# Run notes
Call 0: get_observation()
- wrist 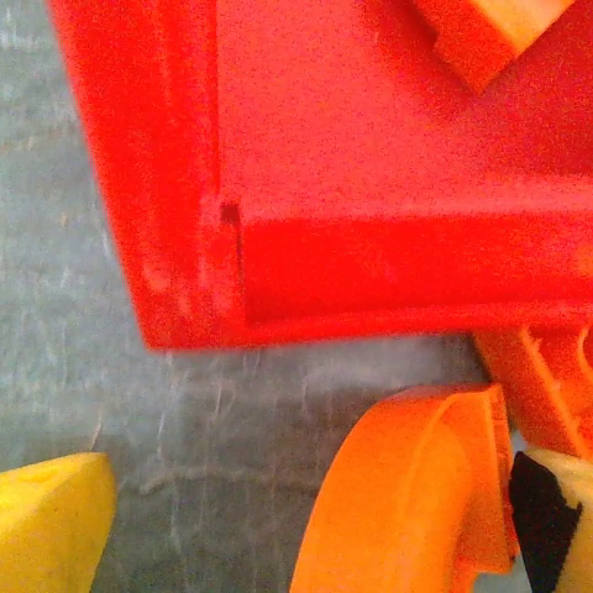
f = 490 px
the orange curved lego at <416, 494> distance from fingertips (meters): 0.028
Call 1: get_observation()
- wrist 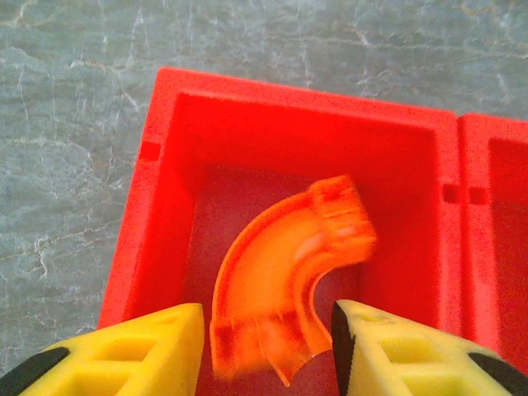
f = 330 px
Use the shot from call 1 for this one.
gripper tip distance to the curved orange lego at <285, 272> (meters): 0.041
